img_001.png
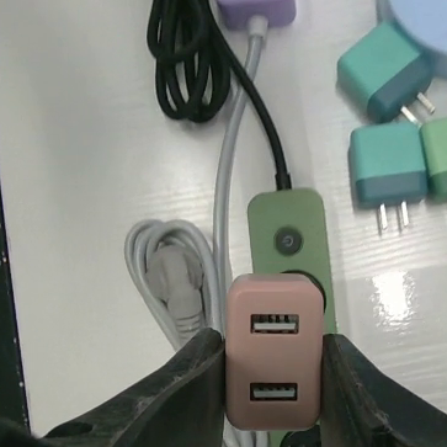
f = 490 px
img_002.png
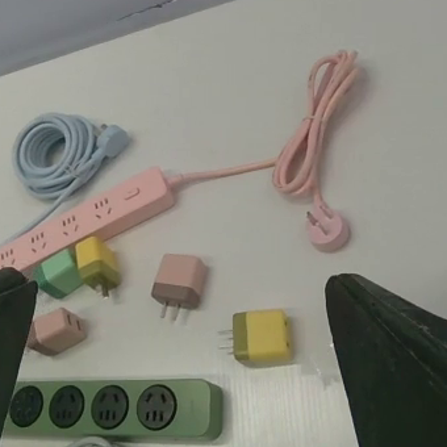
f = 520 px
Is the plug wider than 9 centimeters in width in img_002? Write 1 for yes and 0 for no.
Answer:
0
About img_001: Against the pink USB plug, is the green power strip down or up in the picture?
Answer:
Up
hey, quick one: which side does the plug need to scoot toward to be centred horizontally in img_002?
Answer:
Left
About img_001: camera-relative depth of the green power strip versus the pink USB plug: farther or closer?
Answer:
Farther
